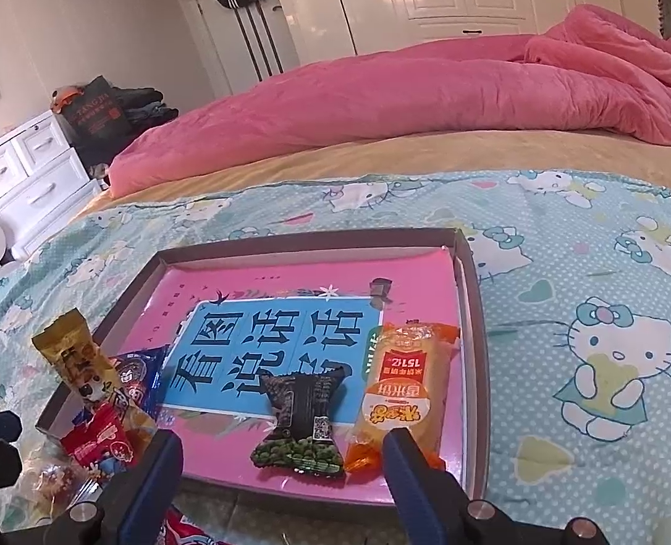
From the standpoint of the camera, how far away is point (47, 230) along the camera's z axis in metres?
1.211

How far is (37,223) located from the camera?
46.00 inches

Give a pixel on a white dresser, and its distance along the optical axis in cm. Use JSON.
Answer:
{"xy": [31, 177], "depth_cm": 114.0}

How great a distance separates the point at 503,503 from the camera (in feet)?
0.515

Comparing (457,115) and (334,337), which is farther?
(457,115)

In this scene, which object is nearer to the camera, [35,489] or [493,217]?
[35,489]

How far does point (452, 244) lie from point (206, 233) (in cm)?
28.1

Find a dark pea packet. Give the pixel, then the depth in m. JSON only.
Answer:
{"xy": [301, 416], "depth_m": 0.189}

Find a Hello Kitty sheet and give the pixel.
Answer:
(629, 367)

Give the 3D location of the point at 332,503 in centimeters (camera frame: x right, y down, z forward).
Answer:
(0.1, 10.1, 14.6)

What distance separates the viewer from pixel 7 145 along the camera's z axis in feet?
3.336

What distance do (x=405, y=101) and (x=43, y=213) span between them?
1.416 metres

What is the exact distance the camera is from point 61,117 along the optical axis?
1.511 m

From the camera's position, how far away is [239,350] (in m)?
0.275

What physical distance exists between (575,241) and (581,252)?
0.65 inches

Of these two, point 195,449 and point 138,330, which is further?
point 138,330

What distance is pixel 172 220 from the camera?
1.669ft

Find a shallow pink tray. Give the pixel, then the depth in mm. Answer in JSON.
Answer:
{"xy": [472, 301], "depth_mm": 248}

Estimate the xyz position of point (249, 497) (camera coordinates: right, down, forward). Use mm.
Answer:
(-41, 112, 163)

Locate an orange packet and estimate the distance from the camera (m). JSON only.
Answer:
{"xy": [406, 392], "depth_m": 0.195}

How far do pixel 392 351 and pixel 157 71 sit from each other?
9.744 ft

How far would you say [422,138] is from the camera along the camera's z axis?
58.1cm
